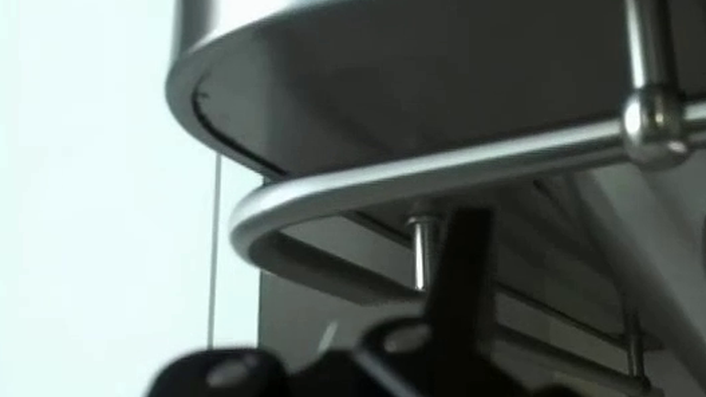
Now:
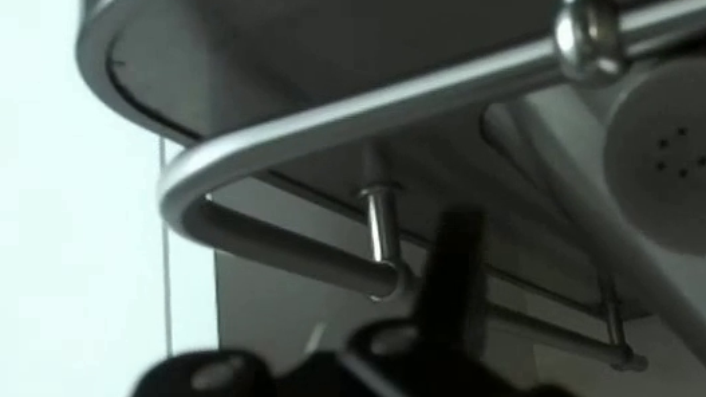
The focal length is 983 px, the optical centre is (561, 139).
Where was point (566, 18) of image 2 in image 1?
[634, 102]
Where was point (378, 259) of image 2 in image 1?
[420, 287]
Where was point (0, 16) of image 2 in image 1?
[74, 13]
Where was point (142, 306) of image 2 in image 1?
[186, 309]
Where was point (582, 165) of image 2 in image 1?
[626, 220]
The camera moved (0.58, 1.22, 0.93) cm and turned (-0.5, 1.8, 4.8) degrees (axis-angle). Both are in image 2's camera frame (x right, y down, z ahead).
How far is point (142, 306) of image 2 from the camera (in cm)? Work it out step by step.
Match in image 1: (186, 309)
Lens distortion: small
With the camera's turn undone = (186, 309) rotated by (0.5, -1.8, -4.8) degrees = (166, 335)
Shift in y = 335 - 306 = 29 px
Pixels from centre = 335 - 139 = 196 px
Depth = (focal length * move down - pixels from centre * move ahead) / shift = (983 * 1.22 - 196 * 0.93) / 29 = (1199.26 - 182.28) / 29 = 1016.98 / 29 = 35.1 cm
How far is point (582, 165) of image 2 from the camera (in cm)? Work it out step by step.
Match in image 1: (626, 220)
Lens distortion: small
With the camera's turn undone = (626, 220) rotated by (0.5, -1.8, -4.8) degrees = (601, 207)
Shift in y = 207 - 165 = 42 px
Pixels from centre = 207 - 139 = 68 px
Depth = (focal length * move down - pixels from centre * move ahead) / shift = (983 * 1.22 - 68 * 0.93) / 42 = (1199.26 - 63.24) / 42 = 1136.02 / 42 = 27.0 cm
